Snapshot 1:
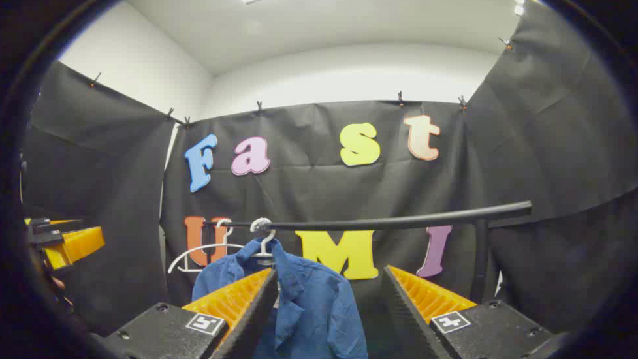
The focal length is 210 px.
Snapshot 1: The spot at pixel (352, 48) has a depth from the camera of 1.79 metres.
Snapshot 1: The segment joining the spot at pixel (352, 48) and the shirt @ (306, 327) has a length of 2.44 metres.
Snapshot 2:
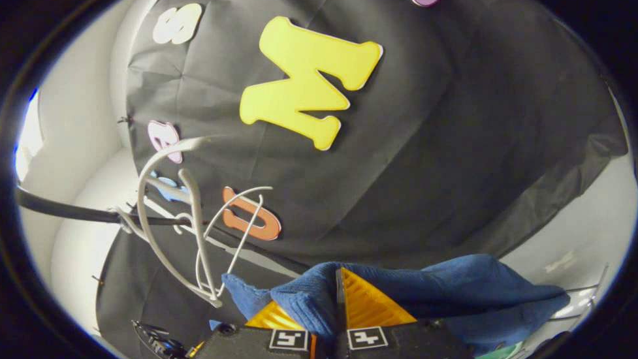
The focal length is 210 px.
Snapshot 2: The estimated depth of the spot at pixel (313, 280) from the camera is 0.11 metres.
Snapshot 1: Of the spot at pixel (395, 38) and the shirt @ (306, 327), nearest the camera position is the shirt @ (306, 327).
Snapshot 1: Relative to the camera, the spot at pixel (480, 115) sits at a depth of 0.88 metres.
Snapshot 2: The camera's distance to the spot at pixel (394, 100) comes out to 0.44 metres.
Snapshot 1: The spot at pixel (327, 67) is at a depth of 1.72 metres.
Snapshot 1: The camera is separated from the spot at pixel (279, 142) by 1.03 metres.
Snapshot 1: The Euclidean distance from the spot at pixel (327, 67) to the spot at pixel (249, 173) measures 1.43 metres.
